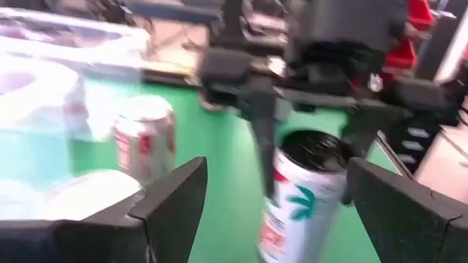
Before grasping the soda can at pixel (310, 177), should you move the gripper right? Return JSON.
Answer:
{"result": true}
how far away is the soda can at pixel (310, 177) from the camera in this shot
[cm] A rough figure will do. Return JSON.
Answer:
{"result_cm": 17}
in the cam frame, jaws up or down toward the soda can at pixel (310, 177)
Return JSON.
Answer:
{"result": "down"}
